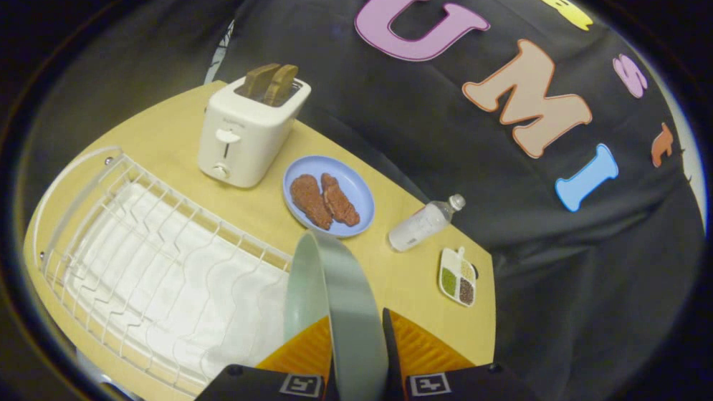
Input: Find a white toaster and give the pixel.
Output: (249, 134)
Input: Locate the blue plate and estimate the distance from the camera (meters).
Output: (360, 188), 0.514 m
Input: What's the depth of the wooden table at pixel (405, 292) in this frame?
Output: The wooden table at pixel (405, 292) sits 0.418 m from the camera.
Input: How far apart are the spot at (516, 122) and the spot at (537, 154) in real space, point to point?
Output: The direct distance between the spot at (516, 122) and the spot at (537, 154) works out to 0.130 m.
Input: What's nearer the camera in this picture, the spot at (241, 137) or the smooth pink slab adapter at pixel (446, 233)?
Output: I can't find the smooth pink slab adapter in this picture.
